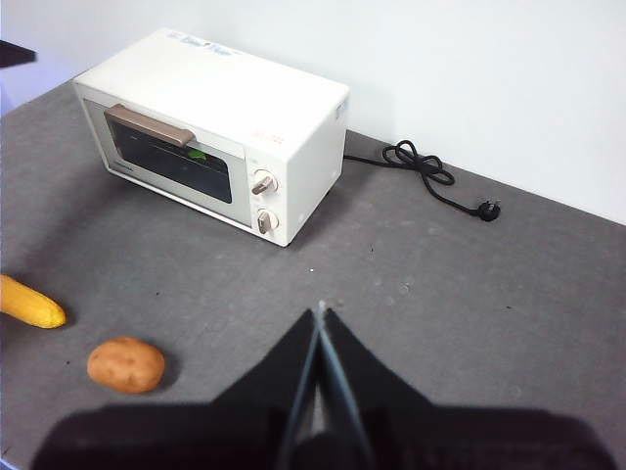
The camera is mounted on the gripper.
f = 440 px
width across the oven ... 26.6 cm
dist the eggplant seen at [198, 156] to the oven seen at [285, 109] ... 14.3 cm
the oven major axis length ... 42.3 cm
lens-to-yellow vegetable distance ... 58.2 cm
